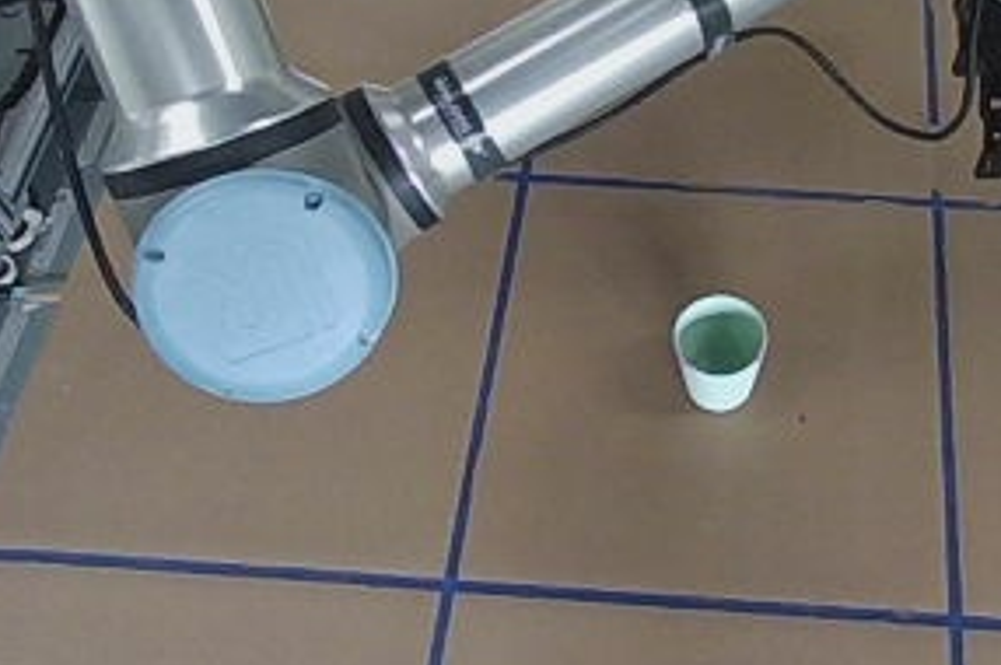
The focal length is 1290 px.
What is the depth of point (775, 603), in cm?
101.3
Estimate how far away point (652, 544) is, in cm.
104.3
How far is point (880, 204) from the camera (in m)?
1.23
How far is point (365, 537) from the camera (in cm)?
104.2
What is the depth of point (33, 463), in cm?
107.8
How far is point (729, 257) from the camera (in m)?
1.20
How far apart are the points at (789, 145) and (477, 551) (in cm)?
49.2
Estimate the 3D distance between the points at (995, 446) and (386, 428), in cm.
51.6
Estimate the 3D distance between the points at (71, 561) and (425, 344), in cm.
32.6
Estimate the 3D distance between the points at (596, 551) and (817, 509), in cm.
18.2
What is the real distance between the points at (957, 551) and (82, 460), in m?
0.73
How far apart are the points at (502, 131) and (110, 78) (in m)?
0.23
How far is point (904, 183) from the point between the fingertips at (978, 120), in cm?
29.7
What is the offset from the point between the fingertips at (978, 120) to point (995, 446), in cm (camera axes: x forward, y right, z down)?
13.2, 4.4, 26.4
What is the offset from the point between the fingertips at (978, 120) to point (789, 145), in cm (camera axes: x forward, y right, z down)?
31.3, -11.7, -0.1
